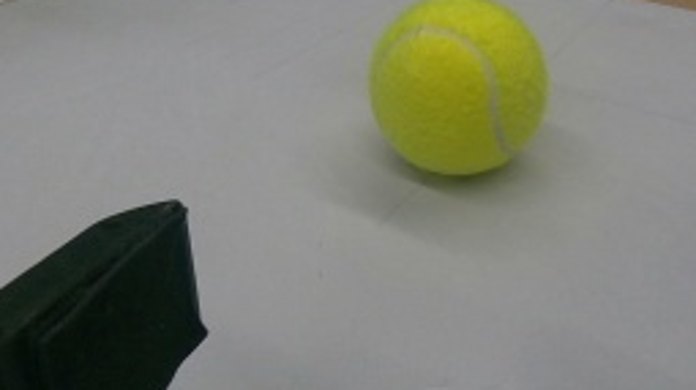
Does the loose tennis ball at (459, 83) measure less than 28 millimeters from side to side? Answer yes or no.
No
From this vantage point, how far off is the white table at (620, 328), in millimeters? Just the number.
178
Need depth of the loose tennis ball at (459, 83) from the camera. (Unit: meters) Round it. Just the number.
0.19
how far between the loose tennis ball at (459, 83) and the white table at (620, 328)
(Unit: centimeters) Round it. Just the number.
9
